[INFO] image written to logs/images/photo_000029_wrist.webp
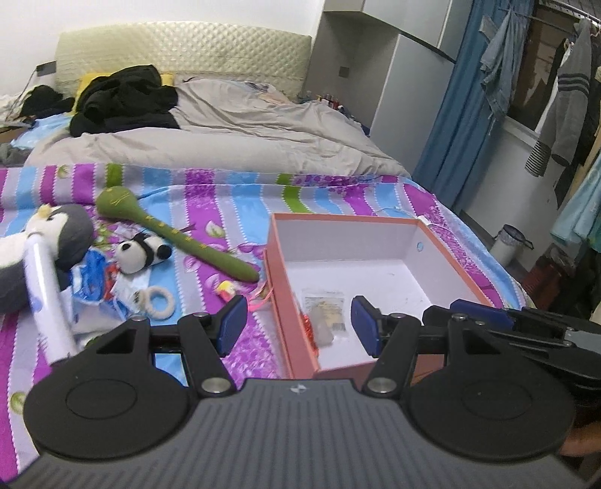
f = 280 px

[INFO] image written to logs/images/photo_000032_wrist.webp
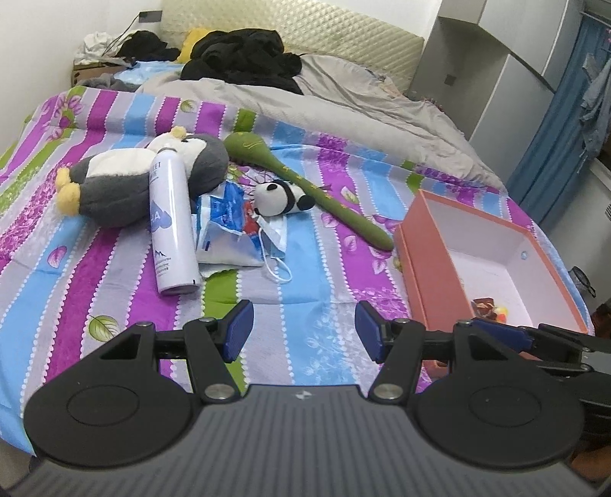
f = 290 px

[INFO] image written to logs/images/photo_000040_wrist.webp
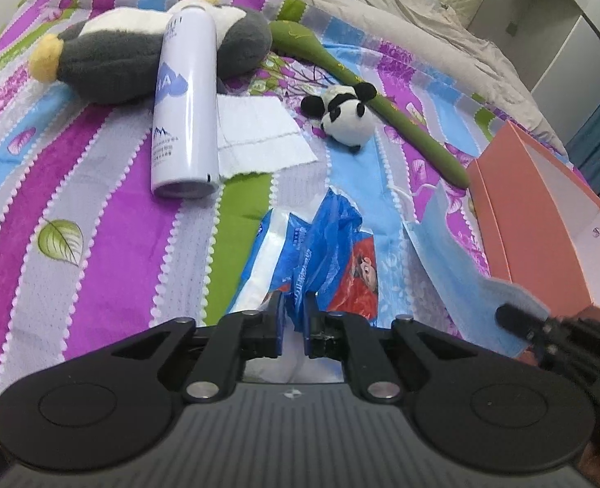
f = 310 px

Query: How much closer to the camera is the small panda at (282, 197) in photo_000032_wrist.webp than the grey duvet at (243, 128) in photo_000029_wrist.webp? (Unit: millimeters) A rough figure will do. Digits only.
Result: 491
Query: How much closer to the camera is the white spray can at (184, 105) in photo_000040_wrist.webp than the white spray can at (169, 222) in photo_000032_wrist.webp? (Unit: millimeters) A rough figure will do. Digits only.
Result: 117
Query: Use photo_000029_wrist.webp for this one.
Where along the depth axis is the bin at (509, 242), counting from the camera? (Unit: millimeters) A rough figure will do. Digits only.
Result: 1661
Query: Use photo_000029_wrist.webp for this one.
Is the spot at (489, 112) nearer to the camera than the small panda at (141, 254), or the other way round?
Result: small panda at (141, 254)
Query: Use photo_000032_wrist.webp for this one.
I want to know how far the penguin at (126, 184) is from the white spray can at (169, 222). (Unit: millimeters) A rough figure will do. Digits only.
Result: 98
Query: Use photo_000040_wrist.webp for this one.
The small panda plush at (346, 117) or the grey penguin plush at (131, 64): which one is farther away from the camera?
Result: small panda plush
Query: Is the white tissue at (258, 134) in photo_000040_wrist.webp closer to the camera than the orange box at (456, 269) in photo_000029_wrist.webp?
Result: Yes.
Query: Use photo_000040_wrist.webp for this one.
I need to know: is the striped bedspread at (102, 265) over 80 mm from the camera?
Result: Yes.
